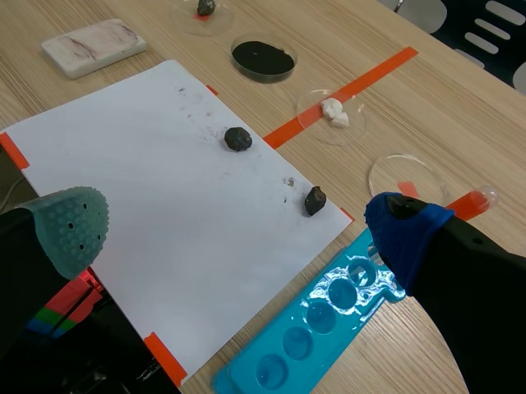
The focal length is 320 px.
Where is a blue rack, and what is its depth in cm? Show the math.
Pixel: (291, 355)
Edge pixels: (288, 306), (338, 356)
Size in pixels = √((338 − 288)² + (356 − 306)²) = 71 px
Physical size ≈ 5.4 cm
Distance = focal length × physical size / size in pixels = 320 × 5.4 / 71 = 24.3 cm
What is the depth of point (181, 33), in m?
0.434
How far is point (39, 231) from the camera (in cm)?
8.4
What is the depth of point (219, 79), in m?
0.401
